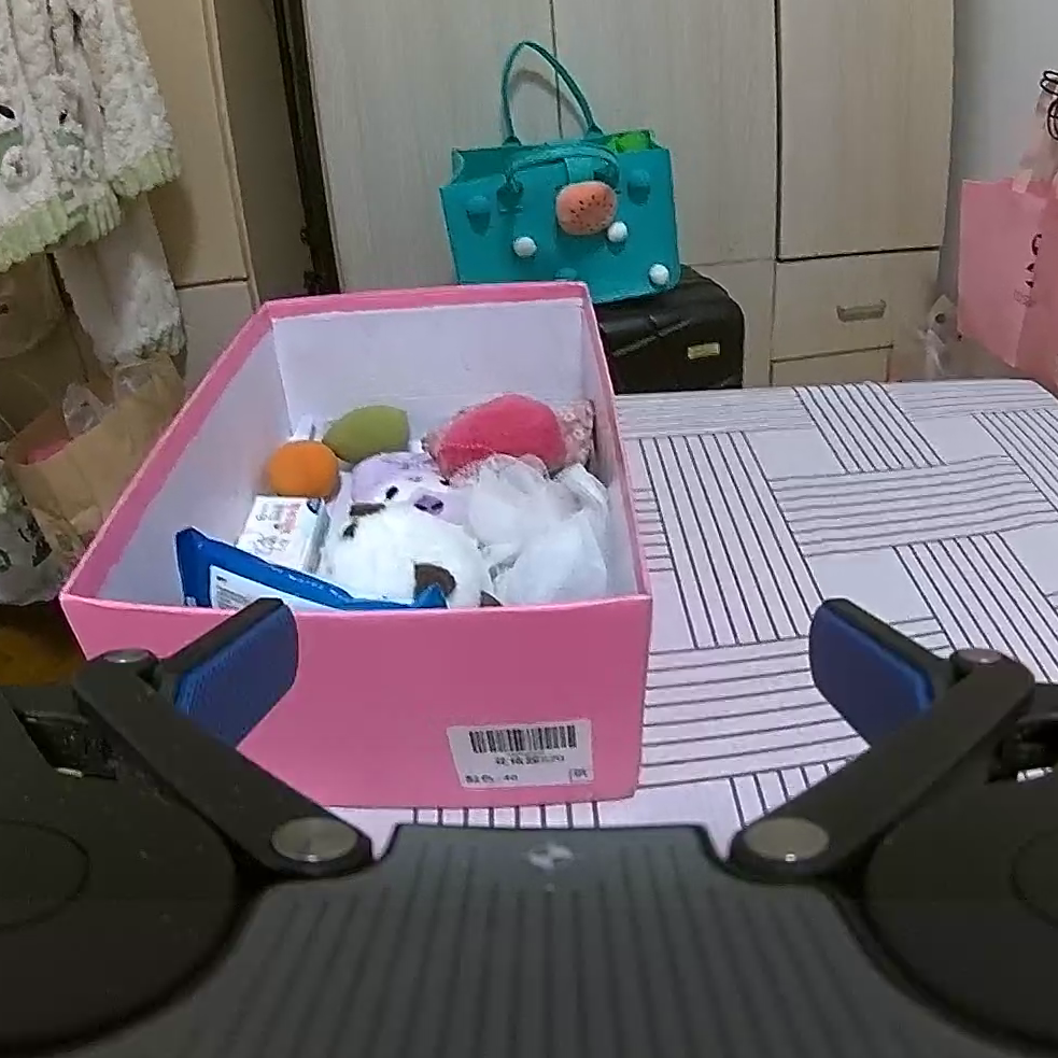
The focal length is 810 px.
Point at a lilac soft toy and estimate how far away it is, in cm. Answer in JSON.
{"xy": [395, 476], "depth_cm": 43.3}
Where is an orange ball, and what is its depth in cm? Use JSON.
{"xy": [299, 470], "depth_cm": 45.6}
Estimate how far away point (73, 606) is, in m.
0.240
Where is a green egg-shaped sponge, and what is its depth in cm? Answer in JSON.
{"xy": [365, 432], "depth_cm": 49.0}
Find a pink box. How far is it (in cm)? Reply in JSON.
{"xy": [365, 733], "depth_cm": 26.2}
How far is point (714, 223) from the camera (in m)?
1.230
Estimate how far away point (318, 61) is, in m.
1.017
